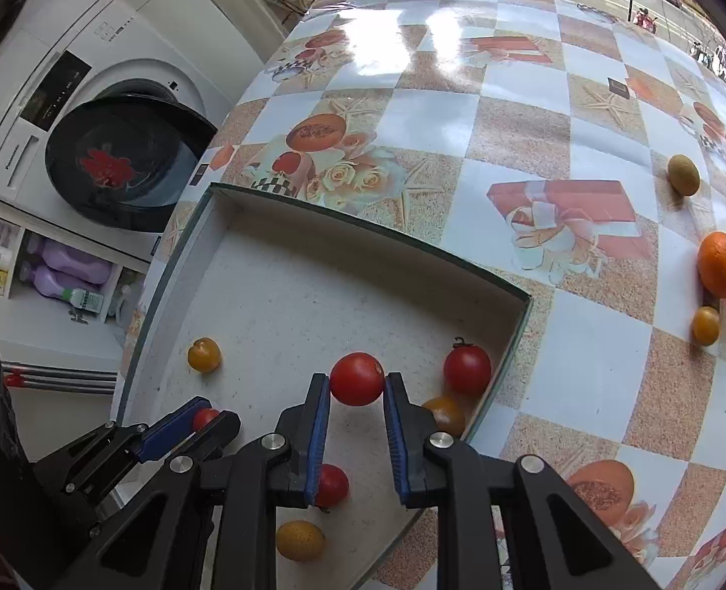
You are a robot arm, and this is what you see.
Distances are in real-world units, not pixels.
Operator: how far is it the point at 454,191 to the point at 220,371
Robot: Straight line: 18.4 cm.
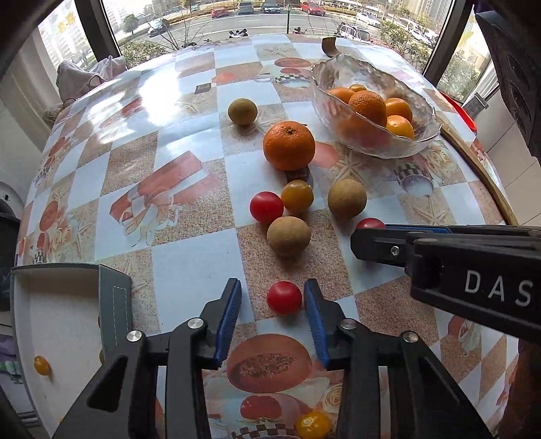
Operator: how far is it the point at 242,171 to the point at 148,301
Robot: Straight line: 12.0 cm.
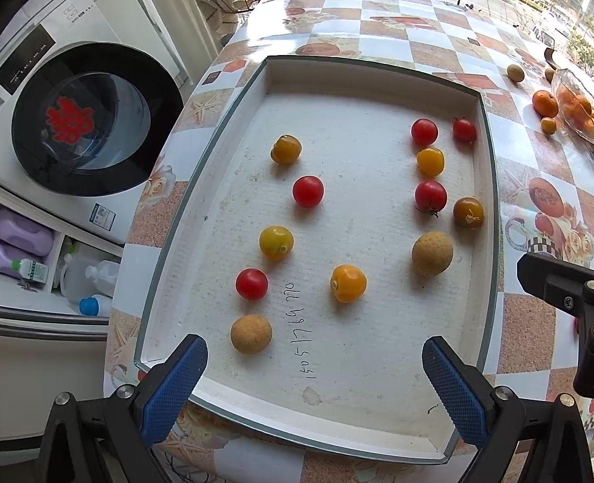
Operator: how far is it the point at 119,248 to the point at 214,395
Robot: Straight line: 95.9 cm.
